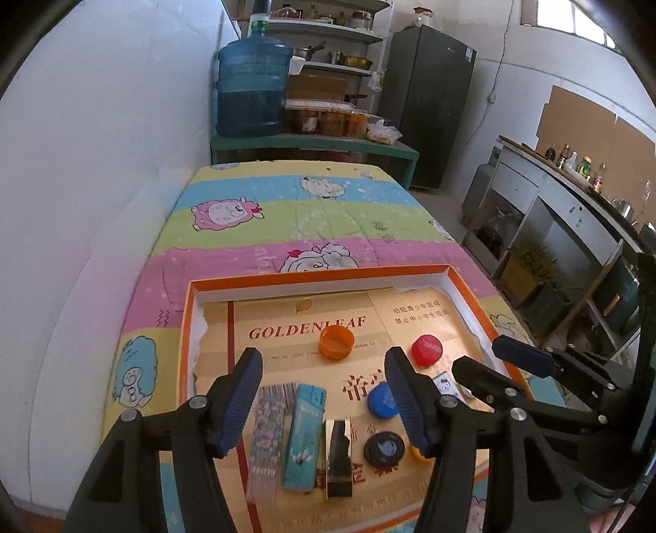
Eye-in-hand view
Suppose the black cap at (384, 449) and the patterned lighter at (269, 434) trade spots. Would the black cap at (384, 449) then be the one farther right in the image? no
If this photo were flipped upside down, would the gold-black lighter at (340, 458) appear above the orange cap at (336, 342)? yes
From the camera's view, would pushing the patterned lighter at (269, 434) on its right side make it slide toward the black cap at (384, 449)? no
